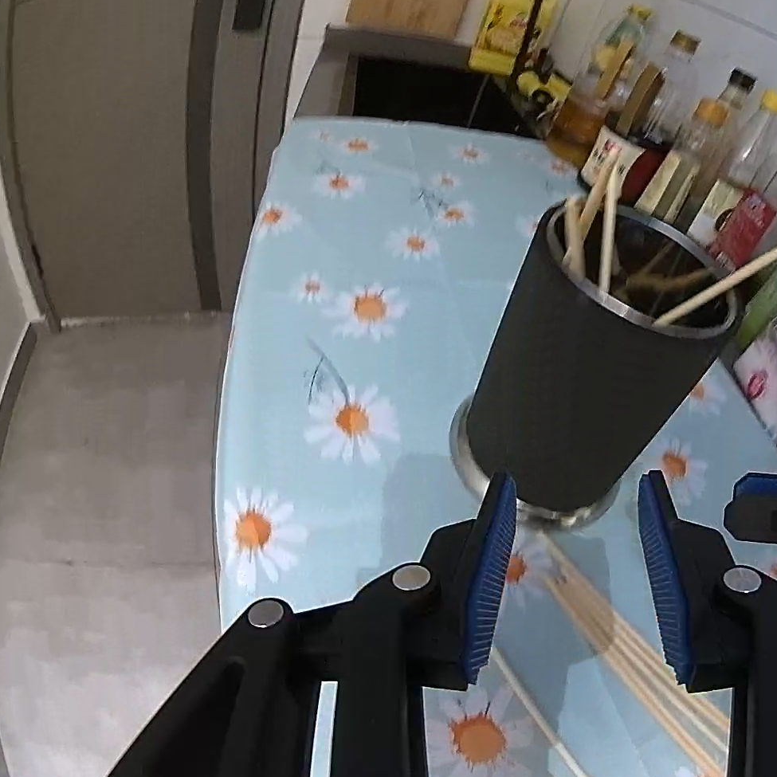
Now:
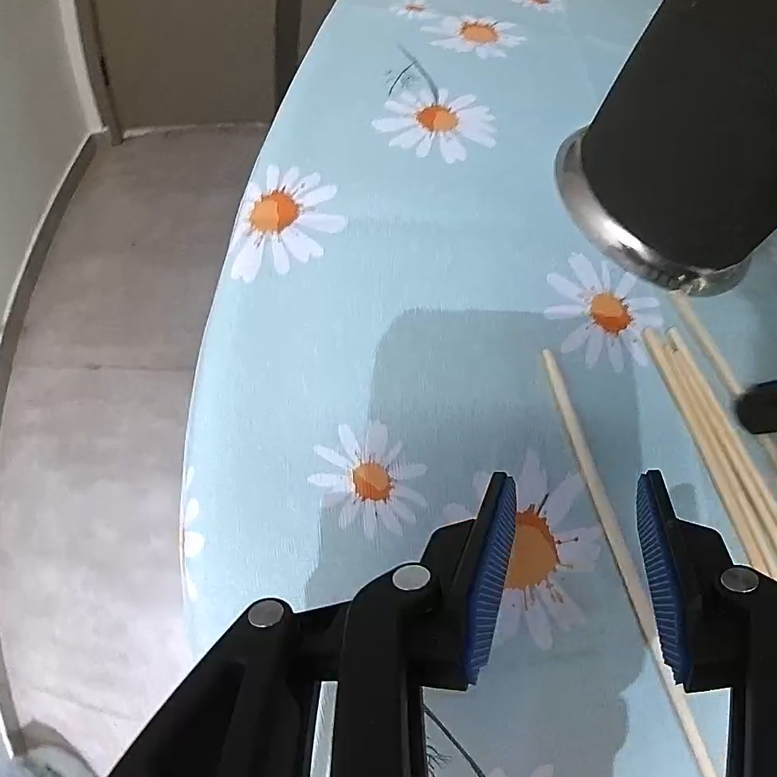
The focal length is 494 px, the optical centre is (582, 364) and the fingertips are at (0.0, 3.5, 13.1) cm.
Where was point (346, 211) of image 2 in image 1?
[305, 522]
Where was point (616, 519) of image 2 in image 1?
[540, 712]
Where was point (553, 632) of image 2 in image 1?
out of view
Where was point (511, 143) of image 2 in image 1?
[411, 433]
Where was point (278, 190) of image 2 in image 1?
[250, 509]
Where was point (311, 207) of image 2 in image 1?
[279, 523]
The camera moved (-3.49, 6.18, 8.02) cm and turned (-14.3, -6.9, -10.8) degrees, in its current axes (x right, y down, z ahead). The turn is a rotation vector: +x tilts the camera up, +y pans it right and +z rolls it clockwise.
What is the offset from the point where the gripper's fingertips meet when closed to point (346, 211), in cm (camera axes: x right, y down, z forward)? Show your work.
Match in image 1: (305, 522)
Lens distortion: too large to triangulate
Estimated depth ≈ 17.9 cm
Right of the camera ≈ -9.7 cm
Down from the camera ≈ -6.3 cm
From the fingertips = (right, down, depth) − fingertips = (-9.7, -6.3, 17.9) − (0.0, 3.5, 13.1) = (-9.7, -9.8, 4.8) cm
Between the fingers? no
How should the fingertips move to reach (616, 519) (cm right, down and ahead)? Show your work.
Match in image 1: (540, 712)
Lens distortion: too large to triangulate
Estimated depth ≈ 17.1 cm
Right of the camera ≈ 1.2 cm
Down from the camera ≈ 5.6 cm
From the fingertips = (right, down, depth) − fingertips = (1.2, 5.6, 17.1) − (0.0, 3.5, 13.1) = (1.2, 2.1, 4.0) cm
Between the fingers? no
